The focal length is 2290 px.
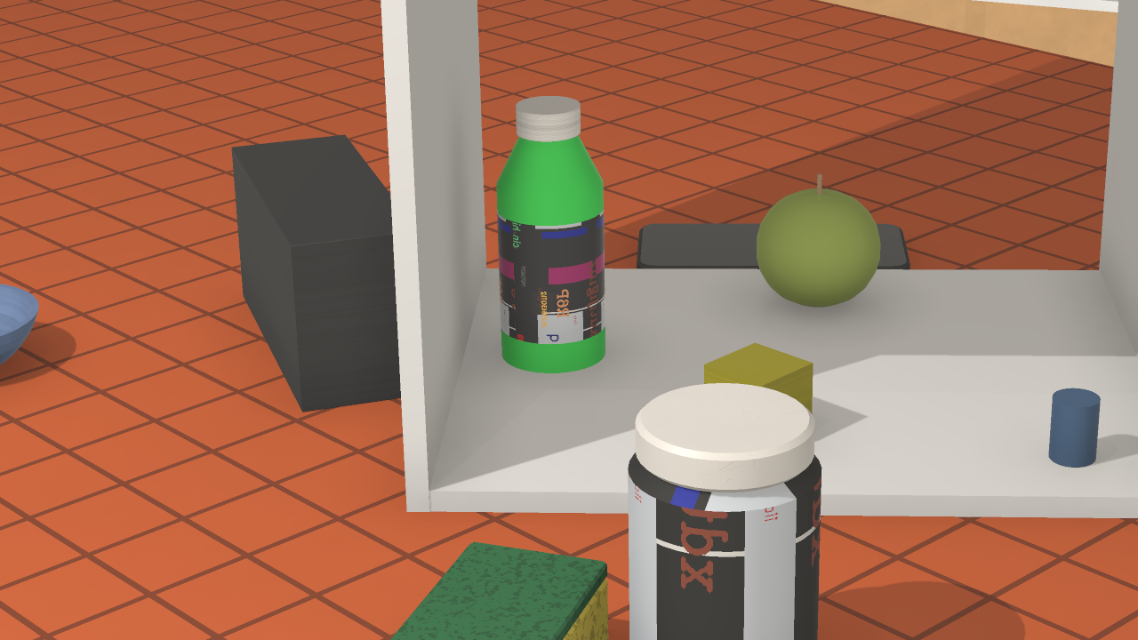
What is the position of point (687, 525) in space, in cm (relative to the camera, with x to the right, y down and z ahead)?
(4.1, 7.1, 79.0)

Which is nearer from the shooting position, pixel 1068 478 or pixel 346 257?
pixel 1068 478

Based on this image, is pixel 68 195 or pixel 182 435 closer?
pixel 182 435

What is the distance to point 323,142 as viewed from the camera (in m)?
1.184

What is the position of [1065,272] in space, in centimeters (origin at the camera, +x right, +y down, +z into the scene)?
(25.9, -2.5, 119.5)

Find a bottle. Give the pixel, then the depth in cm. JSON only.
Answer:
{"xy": [550, 243], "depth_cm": 106.0}

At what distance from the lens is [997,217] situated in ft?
4.280

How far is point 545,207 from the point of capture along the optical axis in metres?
1.053

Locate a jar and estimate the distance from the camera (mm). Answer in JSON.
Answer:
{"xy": [724, 516], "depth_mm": 785}

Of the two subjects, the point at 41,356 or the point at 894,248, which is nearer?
the point at 41,356

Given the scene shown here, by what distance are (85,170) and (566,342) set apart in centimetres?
46.1

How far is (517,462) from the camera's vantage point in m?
0.995

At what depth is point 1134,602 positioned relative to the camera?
89.1cm

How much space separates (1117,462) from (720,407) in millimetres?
249

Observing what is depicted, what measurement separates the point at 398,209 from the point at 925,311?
33.7 cm

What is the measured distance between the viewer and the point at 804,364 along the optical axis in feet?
3.294

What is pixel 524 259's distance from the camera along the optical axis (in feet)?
3.499

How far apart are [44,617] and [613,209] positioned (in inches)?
20.60

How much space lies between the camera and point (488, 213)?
132.7 centimetres
